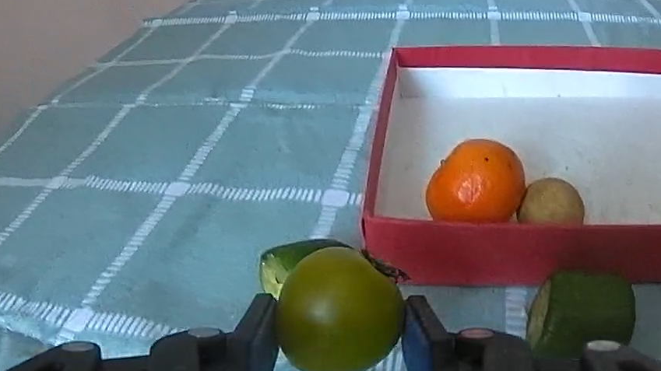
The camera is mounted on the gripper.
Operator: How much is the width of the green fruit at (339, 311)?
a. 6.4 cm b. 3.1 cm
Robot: b
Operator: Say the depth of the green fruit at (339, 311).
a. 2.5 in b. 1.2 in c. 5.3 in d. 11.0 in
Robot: c
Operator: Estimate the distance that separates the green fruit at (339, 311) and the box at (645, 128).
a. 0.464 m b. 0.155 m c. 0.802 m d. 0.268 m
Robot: d
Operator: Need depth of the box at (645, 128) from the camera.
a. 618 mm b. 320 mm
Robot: b
